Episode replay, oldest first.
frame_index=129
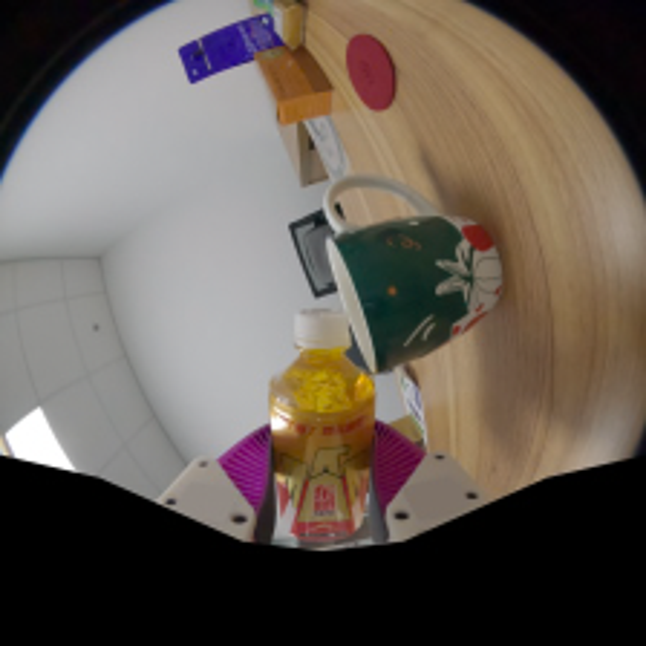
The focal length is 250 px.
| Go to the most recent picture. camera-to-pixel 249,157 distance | 4.7 feet |
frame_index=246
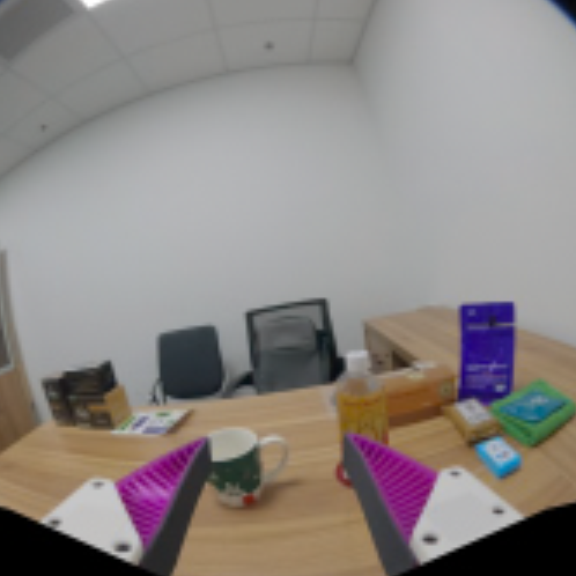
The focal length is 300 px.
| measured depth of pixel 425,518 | 0.2 feet |
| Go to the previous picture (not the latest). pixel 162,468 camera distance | 4.9 feet |
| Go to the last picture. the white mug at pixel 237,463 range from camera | 1.1 feet |
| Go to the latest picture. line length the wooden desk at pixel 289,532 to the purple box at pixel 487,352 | 1.5 feet |
